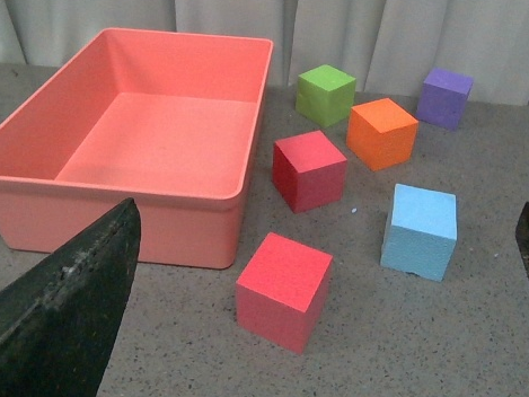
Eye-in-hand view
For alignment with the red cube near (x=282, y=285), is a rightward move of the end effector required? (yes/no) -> no
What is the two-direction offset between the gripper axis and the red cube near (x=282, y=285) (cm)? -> 1 to the left, 20 down
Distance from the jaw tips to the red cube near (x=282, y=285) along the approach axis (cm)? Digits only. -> 16
